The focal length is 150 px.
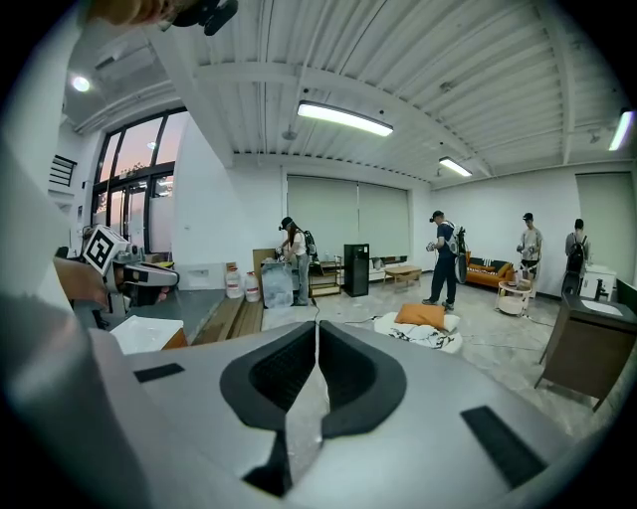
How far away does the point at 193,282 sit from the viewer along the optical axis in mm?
2378

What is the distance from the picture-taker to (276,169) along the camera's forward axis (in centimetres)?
285.0

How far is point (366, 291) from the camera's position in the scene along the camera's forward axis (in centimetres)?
295.8

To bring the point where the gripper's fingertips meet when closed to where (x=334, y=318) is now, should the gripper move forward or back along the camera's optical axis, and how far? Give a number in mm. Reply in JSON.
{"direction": "forward", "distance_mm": 2037}

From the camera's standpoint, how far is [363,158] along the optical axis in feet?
9.756

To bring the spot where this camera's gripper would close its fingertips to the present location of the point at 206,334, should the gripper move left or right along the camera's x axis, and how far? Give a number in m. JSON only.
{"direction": "left", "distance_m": 1.232}

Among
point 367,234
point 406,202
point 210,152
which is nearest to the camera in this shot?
point 210,152

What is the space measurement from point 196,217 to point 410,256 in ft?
18.015

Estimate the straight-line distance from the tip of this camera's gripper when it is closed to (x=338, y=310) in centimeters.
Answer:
248.5

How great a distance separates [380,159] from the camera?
2.964 m

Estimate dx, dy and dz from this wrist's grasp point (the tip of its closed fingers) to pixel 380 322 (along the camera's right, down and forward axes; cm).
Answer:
(70.6, 75.9, 146.2)

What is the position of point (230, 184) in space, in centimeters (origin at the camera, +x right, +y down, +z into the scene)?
(-177.5, -134.6, 260.0)

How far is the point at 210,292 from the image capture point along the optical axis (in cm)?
232.6

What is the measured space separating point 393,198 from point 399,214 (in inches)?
19.41

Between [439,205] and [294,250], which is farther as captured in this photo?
[439,205]

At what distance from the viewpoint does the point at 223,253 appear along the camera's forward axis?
8.709ft

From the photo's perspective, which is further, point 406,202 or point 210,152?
point 406,202

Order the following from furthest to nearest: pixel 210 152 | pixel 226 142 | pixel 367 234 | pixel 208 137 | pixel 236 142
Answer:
pixel 367 234, pixel 210 152, pixel 236 142, pixel 226 142, pixel 208 137

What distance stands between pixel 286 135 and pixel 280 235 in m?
1.806

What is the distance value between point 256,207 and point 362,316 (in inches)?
108.44

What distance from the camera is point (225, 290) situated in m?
2.477

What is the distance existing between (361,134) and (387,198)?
86.16 inches

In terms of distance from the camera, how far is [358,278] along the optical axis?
9.515ft

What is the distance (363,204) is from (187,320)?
4.085 metres

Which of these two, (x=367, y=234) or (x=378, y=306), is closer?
(x=378, y=306)

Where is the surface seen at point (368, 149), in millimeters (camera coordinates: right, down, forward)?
(970, -2029, 2576)

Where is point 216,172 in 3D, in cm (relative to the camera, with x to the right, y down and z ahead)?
(-207.6, -160.2, 248.3)
